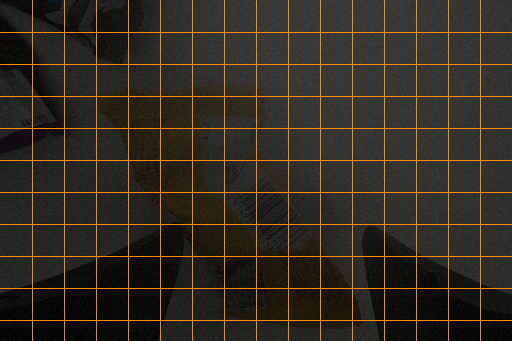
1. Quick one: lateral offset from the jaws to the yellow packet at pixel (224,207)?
left: 17 millimeters
